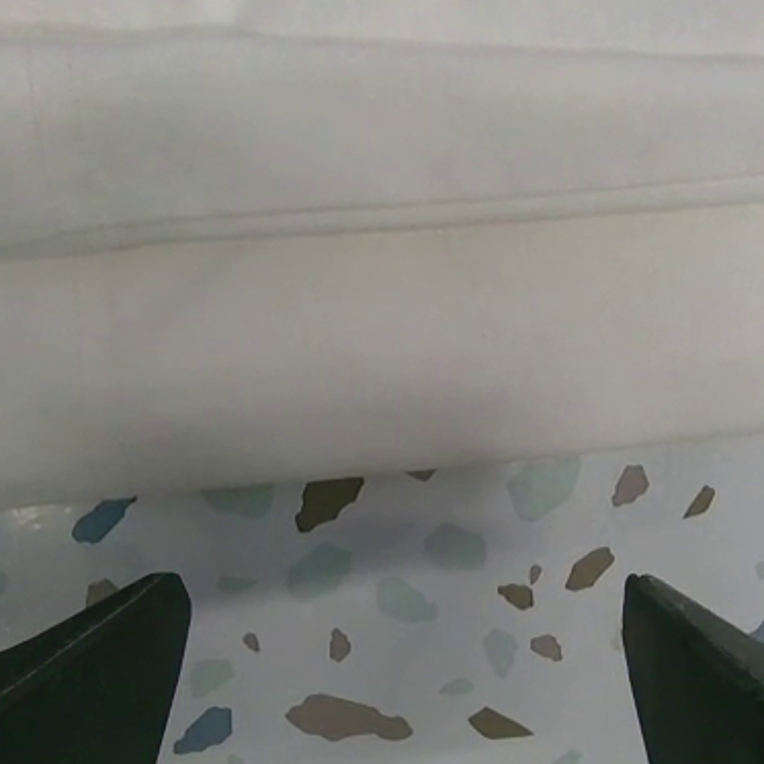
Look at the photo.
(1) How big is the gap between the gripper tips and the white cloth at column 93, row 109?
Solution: around 10.2cm
